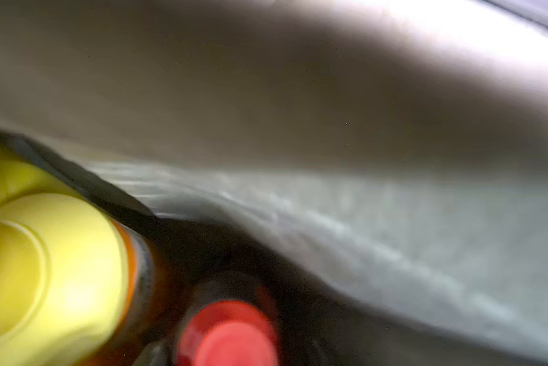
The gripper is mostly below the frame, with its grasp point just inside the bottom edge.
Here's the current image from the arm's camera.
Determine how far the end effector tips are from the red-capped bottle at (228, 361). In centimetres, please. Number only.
2.0

